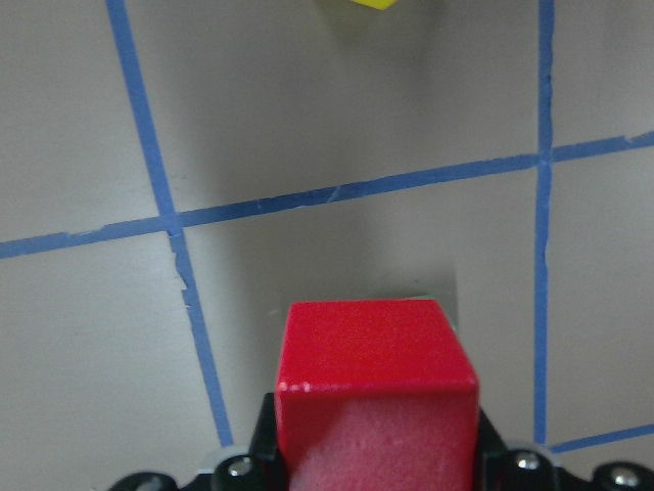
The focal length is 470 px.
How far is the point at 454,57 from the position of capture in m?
0.283

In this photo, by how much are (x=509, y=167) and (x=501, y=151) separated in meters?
0.012

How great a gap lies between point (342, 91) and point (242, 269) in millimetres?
129

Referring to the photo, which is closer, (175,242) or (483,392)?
(175,242)

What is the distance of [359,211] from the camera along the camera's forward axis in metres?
0.307

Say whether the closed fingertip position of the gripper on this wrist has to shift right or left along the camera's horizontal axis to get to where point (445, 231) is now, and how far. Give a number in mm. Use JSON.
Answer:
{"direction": "right", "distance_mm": 64}

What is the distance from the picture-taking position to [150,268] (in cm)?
30.5

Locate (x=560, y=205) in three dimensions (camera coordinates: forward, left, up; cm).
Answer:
(31.9, -15.5, 2.8)

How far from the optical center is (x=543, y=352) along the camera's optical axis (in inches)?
13.91

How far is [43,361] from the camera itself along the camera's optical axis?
31.8 centimetres

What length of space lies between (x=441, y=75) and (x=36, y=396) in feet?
1.121

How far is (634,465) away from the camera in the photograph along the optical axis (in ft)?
0.338

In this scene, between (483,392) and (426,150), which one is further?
(483,392)

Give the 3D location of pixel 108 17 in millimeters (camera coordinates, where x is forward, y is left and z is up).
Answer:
(260, 121, 126)

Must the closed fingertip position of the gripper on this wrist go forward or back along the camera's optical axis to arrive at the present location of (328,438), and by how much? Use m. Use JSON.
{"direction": "back", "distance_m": 0.045}

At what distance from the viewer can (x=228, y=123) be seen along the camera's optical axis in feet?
0.926

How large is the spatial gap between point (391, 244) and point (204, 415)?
18.2cm

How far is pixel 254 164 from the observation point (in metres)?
0.291

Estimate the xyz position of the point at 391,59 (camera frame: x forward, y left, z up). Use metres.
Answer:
(0.280, -0.037, 0.111)

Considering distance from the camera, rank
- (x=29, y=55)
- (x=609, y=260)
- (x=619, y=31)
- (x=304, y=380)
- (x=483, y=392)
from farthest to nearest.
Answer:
(x=483, y=392), (x=609, y=260), (x=619, y=31), (x=29, y=55), (x=304, y=380)

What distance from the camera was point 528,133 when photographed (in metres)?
0.302

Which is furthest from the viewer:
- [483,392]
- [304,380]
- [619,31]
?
[483,392]

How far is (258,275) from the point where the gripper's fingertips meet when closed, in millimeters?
169

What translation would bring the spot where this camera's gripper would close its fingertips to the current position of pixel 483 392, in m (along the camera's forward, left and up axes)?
(0.199, -0.104, -0.052)

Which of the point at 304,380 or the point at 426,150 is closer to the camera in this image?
the point at 304,380

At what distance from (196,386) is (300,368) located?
24.1cm

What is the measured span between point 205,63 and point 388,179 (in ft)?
0.422
